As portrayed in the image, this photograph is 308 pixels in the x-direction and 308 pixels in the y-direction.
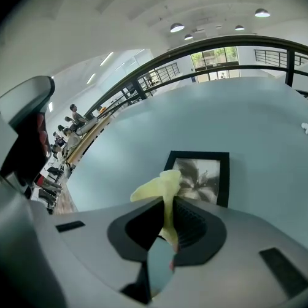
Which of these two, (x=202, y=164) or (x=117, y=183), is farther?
(x=117, y=183)

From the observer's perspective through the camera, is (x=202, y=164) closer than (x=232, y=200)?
No

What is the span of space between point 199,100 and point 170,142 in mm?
229

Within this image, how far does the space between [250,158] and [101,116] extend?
1951 millimetres

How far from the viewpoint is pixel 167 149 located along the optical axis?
0.717ft

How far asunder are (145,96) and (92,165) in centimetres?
91.0

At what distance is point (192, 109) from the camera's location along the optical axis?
0.911ft

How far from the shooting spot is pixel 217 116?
20.0 cm

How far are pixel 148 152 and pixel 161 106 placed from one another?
295 mm

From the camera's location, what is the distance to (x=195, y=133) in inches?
8.02

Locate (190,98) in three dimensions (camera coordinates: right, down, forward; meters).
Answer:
(0.155, -0.254, 0.348)

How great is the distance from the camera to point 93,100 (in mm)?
4954

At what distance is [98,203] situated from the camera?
0.224m

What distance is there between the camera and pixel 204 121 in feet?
0.708

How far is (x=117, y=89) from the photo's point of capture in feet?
3.127

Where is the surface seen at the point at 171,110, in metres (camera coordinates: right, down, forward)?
(0.067, -0.175, 0.341)

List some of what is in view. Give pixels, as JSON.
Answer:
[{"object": "cloth", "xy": [161, 186]}]
